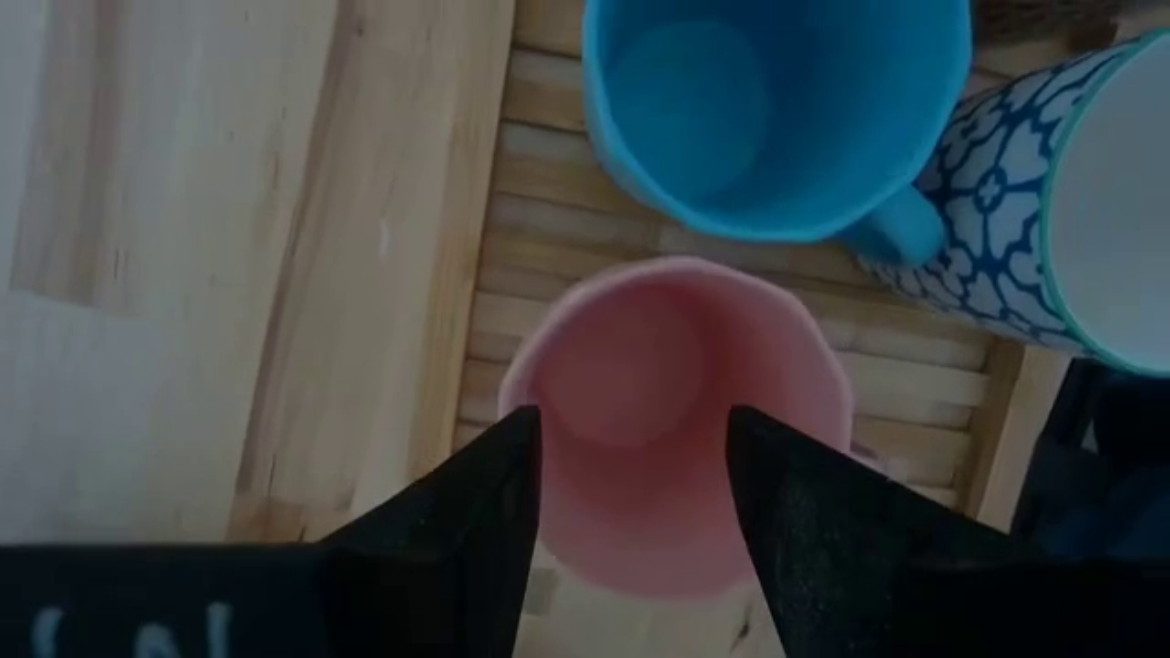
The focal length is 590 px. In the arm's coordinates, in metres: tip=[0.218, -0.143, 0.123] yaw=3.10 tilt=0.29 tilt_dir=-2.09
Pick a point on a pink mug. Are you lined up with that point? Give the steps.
Pink mug: pixel (668, 395)
Where the gripper would land: (577, 358)
Error right in the image: about 0.035 m
Error up in the image: about -0.015 m
Image right, in the arm's axes = (cos(yaw), sin(yaw)) = (cos(3.10), sin(3.10)) = (-0.999, 0.042)
Image up, in the arm's axes = (-sin(yaw), cos(yaw)) = (-0.042, -0.999)
Move = error right * image right + error up * image up = 0.035 * (-0.999, 0.042) + (-0.015) * (-0.042, -0.999) = (-0.034, 0.016) m
Target = tip + move = (0.218, -0.143) + (-0.034, 0.016) = (0.184, -0.127) m
Distance to move = sqrt((-0.034)^2 + 0.016^2) = 0.038 m
Lined up (within 0.02 m)? 0.038 >= 0.02, so no
